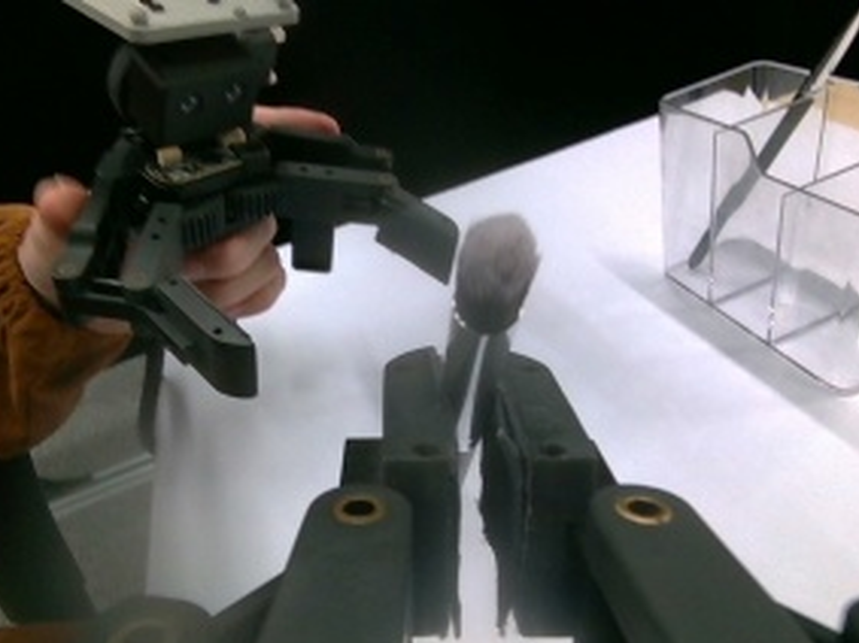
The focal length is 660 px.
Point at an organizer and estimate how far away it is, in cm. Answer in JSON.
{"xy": [857, 274], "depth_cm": 24.3}
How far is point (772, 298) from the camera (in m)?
0.293
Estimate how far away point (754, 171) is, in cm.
27.1
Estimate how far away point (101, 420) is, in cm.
164.3
